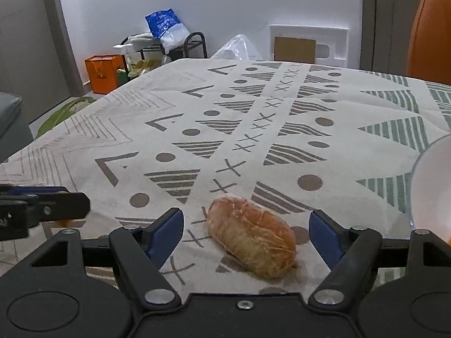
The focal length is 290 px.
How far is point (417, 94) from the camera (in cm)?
32.9
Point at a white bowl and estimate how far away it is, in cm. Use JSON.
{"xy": [448, 170], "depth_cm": 17.8}
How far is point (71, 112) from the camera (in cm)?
218.8
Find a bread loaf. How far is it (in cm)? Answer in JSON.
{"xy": [255, 235], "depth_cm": 16.8}
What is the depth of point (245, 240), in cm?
16.8
